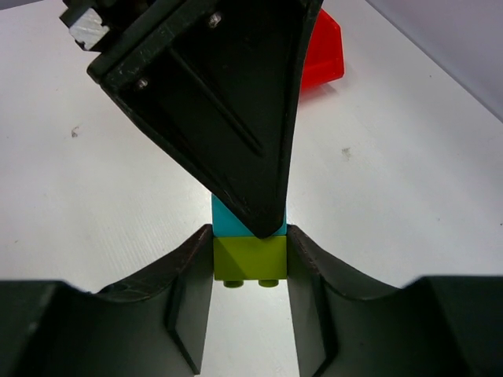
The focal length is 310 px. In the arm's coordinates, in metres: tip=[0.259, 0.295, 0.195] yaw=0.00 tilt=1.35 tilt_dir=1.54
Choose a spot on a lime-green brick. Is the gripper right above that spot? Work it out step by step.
Lime-green brick: at (244, 258)
Spot straight below the gripper: (248, 230)
Gap right in the picture ≈ -0.003 m
Gap up in the picture ≈ -0.016 m
Picture right, in the arm's axes = (cos(yaw), sin(yaw)) = (cos(0.00), sin(0.00)) = (1.000, 0.000)
Picture up, in the arm's axes = (-sin(yaw), cos(yaw)) = (0.000, 1.000)
Move = gap right × picture right + gap up × picture up = -0.003 × (1.000, 0.000) + (-0.016) × (0.000, 1.000) = (-0.003, -0.016) m
New position = tip + move = (0.259, 0.295) + (-0.003, -0.016) = (0.256, 0.279) m
Distance to move = √((-0.003)² + (-0.016)²) = 0.016 m
Lined up (within 0.02 m)? 0.016 < 0.02, so yes
